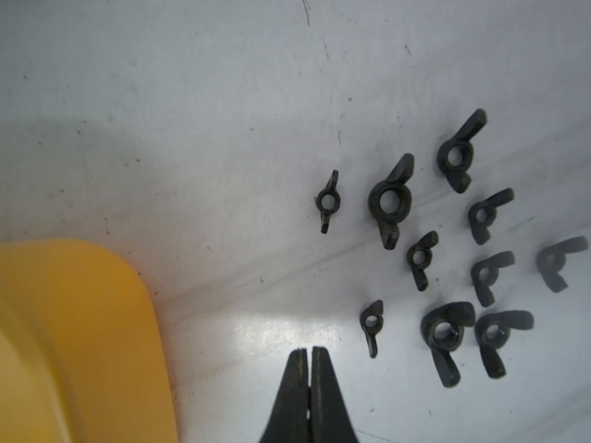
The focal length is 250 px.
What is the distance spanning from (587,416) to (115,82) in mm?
300

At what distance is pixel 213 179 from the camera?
129 mm

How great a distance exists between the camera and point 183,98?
0.413 ft

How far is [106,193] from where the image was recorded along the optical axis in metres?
0.132

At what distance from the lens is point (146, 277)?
13.5cm

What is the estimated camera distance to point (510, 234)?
12.1cm

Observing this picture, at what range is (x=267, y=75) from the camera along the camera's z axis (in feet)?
0.402

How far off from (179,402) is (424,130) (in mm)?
187

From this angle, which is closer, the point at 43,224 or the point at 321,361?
the point at 321,361

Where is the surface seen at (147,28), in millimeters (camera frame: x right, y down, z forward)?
(-70, -86, 124)

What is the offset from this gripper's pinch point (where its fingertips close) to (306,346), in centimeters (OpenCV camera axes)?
(-0.1, 1.2, 3.9)

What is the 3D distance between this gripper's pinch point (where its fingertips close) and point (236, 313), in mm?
55

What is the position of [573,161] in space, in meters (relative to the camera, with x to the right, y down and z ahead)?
(0.141, -0.028, 0.116)

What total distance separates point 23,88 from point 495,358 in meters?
0.263

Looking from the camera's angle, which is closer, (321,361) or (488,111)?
(321,361)

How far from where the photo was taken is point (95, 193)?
133mm

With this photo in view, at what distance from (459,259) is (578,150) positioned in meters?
0.078

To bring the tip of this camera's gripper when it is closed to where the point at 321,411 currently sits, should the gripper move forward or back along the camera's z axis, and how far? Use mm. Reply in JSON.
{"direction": "back", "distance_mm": 30}

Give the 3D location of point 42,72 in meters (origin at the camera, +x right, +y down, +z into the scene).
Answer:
(-0.122, -0.068, 0.129)

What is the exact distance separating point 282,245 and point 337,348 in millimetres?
60

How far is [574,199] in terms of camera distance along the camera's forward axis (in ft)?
0.386

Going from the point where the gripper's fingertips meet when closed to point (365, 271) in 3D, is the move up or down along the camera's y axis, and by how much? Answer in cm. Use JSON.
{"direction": "up", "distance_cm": 2.6}

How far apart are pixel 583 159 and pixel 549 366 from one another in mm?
104

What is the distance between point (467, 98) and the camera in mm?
117
